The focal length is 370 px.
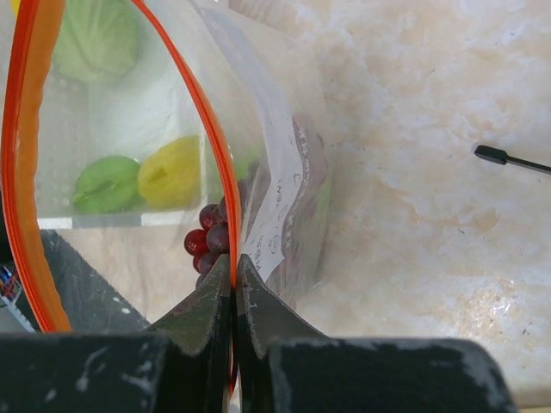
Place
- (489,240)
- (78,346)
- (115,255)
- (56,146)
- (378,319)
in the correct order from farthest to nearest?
(115,255)
(56,146)
(378,319)
(489,240)
(78,346)

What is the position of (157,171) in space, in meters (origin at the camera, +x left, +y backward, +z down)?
(0.112, -0.345, -0.033)

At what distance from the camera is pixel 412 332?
32.3 centimetres

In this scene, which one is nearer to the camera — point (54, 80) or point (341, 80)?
point (341, 80)

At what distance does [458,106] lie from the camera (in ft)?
1.04

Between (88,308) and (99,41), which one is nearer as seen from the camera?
(99,41)

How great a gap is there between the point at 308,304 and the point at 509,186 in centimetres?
19.1

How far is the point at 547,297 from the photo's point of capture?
29.6 cm

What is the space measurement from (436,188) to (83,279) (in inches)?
15.63

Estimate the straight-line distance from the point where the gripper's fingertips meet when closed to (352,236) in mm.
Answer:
210

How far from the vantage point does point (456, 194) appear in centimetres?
31.6

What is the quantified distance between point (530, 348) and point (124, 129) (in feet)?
1.42

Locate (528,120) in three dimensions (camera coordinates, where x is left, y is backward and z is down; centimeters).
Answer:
(-19.4, -30.2, -6.7)

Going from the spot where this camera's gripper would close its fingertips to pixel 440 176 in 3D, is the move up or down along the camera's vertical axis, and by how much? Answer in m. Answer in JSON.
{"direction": "up", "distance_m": 0.046}

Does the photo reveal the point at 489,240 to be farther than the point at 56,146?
No

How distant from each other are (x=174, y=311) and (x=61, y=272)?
1.437 feet

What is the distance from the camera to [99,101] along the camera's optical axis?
427 millimetres

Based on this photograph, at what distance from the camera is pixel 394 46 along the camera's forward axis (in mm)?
332

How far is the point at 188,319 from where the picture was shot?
0.08 meters

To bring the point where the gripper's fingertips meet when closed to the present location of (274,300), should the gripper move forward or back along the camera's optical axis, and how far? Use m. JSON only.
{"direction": "back", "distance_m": 0.052}

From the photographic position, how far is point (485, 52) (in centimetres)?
31.1

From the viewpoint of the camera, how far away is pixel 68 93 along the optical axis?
0.40 metres

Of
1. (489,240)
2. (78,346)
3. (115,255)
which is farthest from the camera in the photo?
(115,255)

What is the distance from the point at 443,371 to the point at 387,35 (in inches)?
13.88

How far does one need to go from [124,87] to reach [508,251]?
0.41 m

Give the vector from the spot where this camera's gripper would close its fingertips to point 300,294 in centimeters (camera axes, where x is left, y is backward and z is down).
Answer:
(-3.9, -20.3, 6.1)

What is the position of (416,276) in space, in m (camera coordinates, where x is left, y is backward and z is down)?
(-0.118, -0.323, 0.059)
